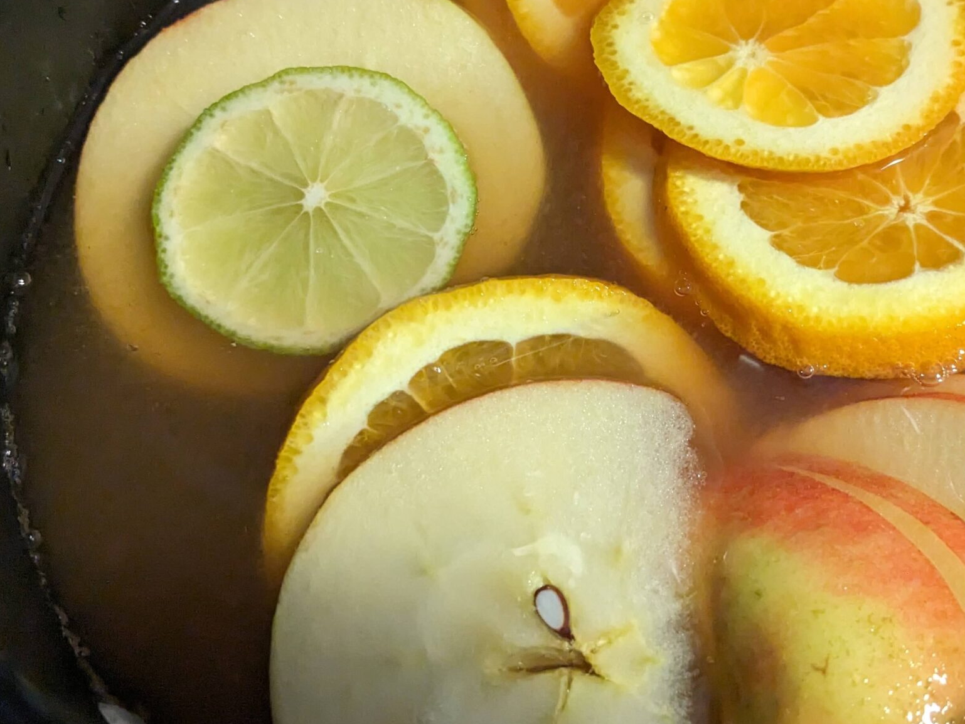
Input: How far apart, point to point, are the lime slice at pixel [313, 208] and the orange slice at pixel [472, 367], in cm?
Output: 3.7
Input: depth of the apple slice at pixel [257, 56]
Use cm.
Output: 22.4
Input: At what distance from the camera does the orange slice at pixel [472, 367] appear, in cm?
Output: 19.7
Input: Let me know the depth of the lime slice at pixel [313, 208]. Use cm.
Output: 20.7
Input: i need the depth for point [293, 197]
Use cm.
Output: 20.7
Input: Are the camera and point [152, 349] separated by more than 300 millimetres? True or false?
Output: False
